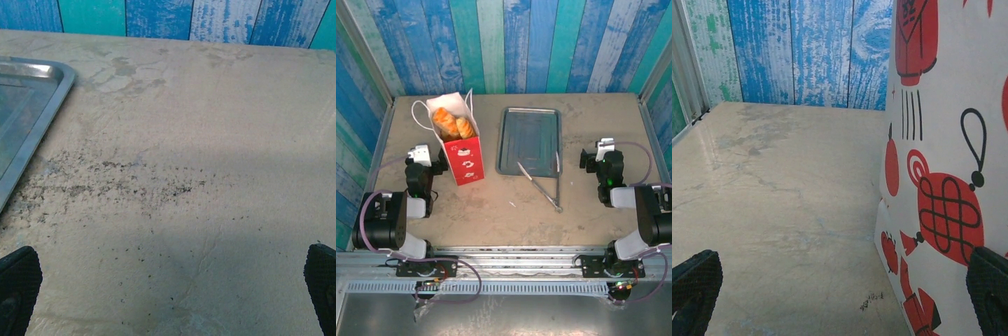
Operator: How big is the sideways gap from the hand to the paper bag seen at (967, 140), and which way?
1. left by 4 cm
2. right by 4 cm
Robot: 2. right by 4 cm
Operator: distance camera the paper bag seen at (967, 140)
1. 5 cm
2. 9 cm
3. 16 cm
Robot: 2. 9 cm
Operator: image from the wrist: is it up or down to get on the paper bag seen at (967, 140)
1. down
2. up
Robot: 2. up
